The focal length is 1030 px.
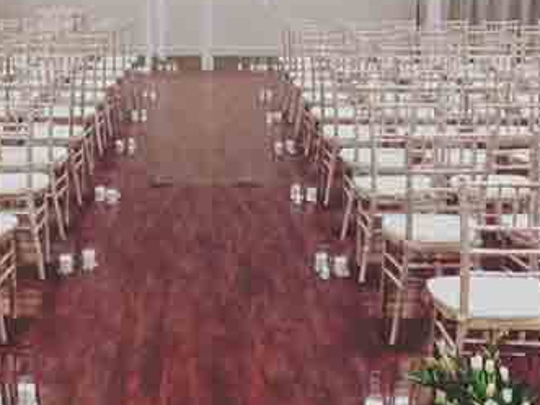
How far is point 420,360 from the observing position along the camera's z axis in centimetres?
482

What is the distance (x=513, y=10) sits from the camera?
19151 mm

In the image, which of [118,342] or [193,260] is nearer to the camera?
[118,342]

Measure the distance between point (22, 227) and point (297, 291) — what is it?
189 centimetres

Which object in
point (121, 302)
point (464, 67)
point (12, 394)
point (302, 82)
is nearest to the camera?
point (12, 394)

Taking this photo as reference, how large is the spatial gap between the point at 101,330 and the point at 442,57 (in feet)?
19.8

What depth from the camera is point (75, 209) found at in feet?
25.0

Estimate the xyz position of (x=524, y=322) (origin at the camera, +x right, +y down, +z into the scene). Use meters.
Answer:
(0.94, 0.44, 3.94)

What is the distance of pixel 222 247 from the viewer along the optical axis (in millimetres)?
6666

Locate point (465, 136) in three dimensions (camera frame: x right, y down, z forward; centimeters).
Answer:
(107, -37, 576)

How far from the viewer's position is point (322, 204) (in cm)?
788

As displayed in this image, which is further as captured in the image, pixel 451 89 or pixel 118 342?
pixel 451 89

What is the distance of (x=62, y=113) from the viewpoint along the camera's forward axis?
829 centimetres

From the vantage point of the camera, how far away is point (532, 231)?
4342mm

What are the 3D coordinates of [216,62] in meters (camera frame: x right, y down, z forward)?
(-0.91, -2.35, 17.27)

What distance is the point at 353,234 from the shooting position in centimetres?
707

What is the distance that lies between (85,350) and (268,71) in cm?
1130

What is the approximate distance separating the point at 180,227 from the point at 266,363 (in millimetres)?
2580

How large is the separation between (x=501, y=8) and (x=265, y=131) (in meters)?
9.55

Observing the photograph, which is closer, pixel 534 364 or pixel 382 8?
pixel 534 364

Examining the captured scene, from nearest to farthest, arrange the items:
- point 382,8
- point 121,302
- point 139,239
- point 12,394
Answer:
point 12,394
point 121,302
point 139,239
point 382,8

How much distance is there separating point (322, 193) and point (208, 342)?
3546 millimetres

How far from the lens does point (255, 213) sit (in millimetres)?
7602
